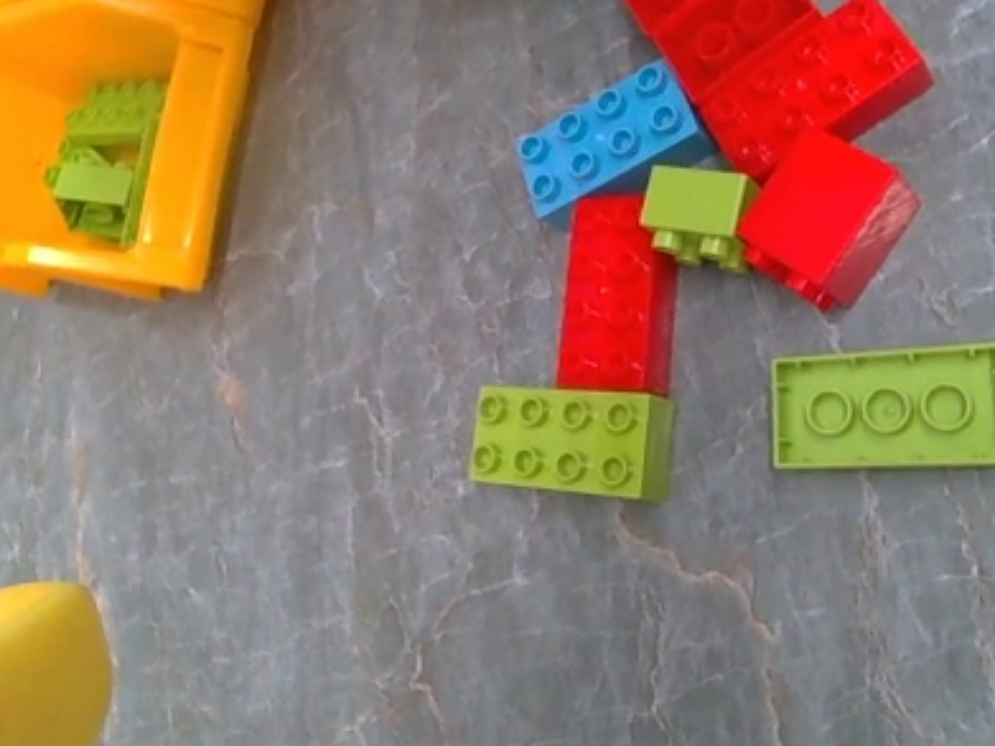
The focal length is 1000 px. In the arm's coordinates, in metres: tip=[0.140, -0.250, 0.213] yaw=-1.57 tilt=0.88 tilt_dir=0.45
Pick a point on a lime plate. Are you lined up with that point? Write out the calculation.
Lime plate: at (894, 408)
Going straight down, the gripper lands at: (968, 598)
Offset right in the picture ≈ -0.012 m
Offset up in the picture ≈ 0.051 m
Picture right, in the arm's axes = (cos(yaw), sin(yaw)) = (cos(-1.57), sin(-1.57)) = (0.001, -1.000)
Picture up, in the arm's axes = (-sin(yaw), cos(yaw)) = (1.000, 0.001)
Move = offset right × picture right + offset up × picture up = -0.012 × (0.001, -1.000) + 0.051 × (1.000, 0.001) = (0.051, 0.012) m
Target = tip + move = (0.140, -0.250) + (0.051, 0.012) = (0.191, -0.238) m
Length of the move = √(0.051² + 0.012²) = 0.052 m
Lined up (within 0.02 m)? 0.052 ≥ 0.02, so no
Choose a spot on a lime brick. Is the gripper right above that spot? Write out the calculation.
Lime brick: at (573, 441)
Going straight down, the gripper lands at: (968, 598)
Offset right in the picture ≈ -0.109 m
Offset up in the picture ≈ 0.048 m
Picture right, in the arm's axes = (cos(yaw), sin(yaw)) = (cos(-1.57), sin(-1.57)) = (0.001, -1.000)
Picture up, in the arm's axes = (-sin(yaw), cos(yaw)) = (1.000, 0.001)
Move = offset right × picture right + offset up × picture up = -0.109 × (0.001, -1.000) + 0.048 × (1.000, 0.001) = (0.048, 0.109) m
Target = tip + move = (0.140, -0.250) + (0.048, 0.109) = (0.188, -0.141) m
Length of the move = √(0.048² + 0.109²) = 0.119 m
Lined up (within 0.02 m)? 0.119 ≥ 0.02, so no
